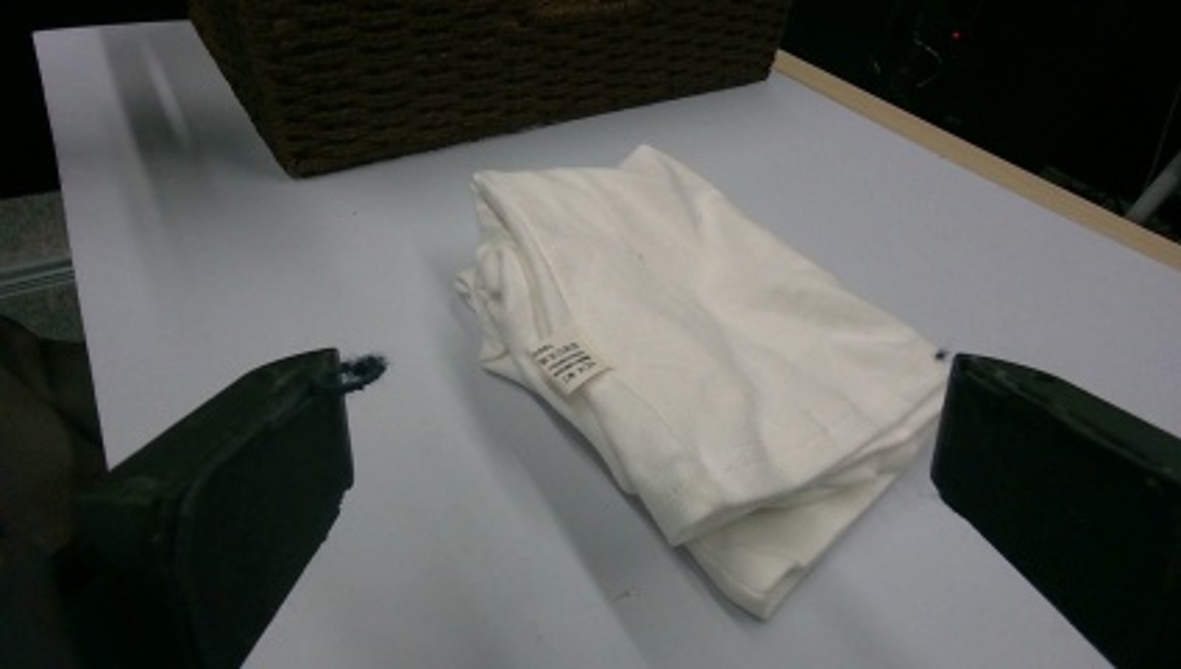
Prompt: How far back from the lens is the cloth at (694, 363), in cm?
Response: approx. 19.9 centimeters

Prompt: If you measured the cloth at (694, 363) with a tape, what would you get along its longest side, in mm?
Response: approx. 189 millimeters

